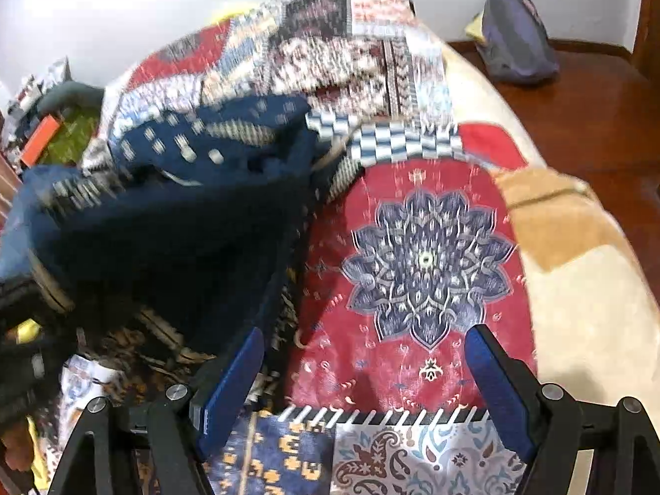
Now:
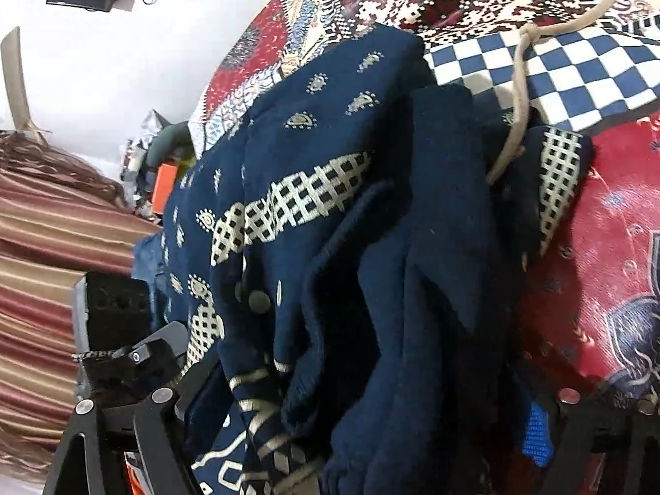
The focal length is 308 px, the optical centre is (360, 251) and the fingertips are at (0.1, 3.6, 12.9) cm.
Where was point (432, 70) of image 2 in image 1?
[307, 120]
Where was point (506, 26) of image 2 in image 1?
[357, 110]
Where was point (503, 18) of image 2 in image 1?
[359, 106]
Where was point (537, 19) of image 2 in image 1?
[378, 113]
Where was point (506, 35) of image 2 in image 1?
[351, 116]
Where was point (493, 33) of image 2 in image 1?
[346, 112]
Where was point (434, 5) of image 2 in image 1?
[326, 87]
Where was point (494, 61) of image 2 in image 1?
[338, 126]
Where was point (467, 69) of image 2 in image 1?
[324, 128]
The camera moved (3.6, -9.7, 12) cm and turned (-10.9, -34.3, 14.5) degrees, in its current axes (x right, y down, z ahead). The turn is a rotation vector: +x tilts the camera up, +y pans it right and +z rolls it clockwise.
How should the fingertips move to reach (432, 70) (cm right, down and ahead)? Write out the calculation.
In image 1: (307, 120)
Lens distortion: too large to triangulate
Depth by eye: about 15.0 cm
Right of the camera: about 4.1 cm
Down from the camera: about -10.3 cm
Offset = (right, down, depth) - fingertips = (4.1, -10.3, 15.0) - (0.1, 3.6, 12.9) = (4.0, -13.9, 2.1) cm
Between the fingers? no
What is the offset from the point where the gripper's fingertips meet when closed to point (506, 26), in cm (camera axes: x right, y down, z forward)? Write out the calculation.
In image 1: (357, 110)
Lens distortion: too large to triangulate
Depth by eye: about 14.4 cm
Right of the camera: about 9.5 cm
Down from the camera: about -14.7 cm
Offset = (right, down, depth) - fingertips = (9.5, -14.7, 14.4) - (0.1, 3.6, 12.9) = (9.4, -18.3, 1.5) cm
Between the fingers? no
